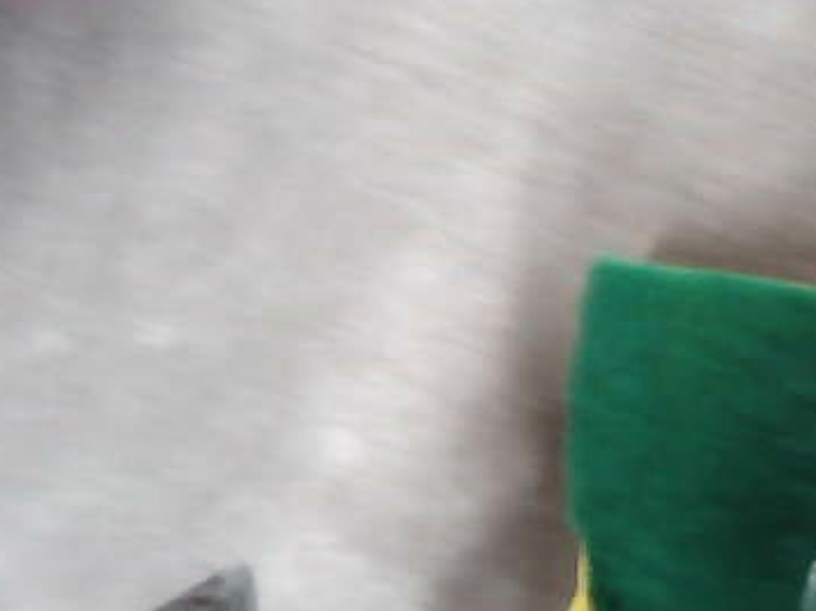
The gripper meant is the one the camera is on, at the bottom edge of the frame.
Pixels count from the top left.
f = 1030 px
The in-plane displacement between the gripper axis and the sponge amounts to 3.9 centimetres right and 0.3 centimetres up.
The axial distance from the jaws to the sponge is 4.6 centimetres.
